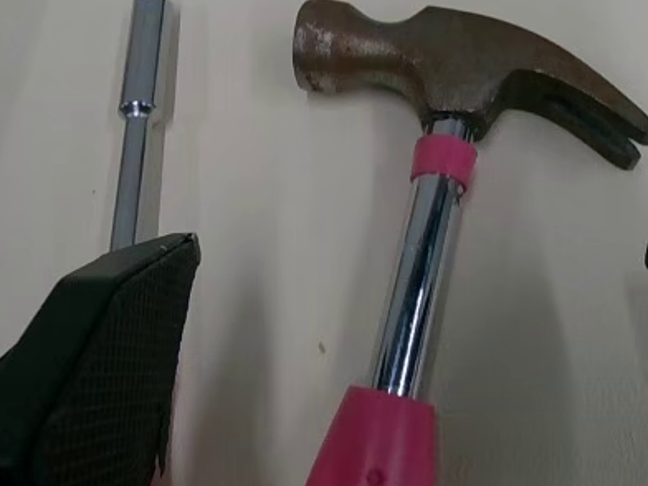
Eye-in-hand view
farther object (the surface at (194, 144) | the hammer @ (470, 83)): The surface at (194, 144)
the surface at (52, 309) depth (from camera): 7.3 cm
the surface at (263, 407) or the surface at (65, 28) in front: The surface at (263, 407)
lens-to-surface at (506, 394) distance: 11.7 cm
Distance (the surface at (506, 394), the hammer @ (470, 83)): 5.9 cm
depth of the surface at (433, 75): 12.8 cm
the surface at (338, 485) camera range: 10.5 cm
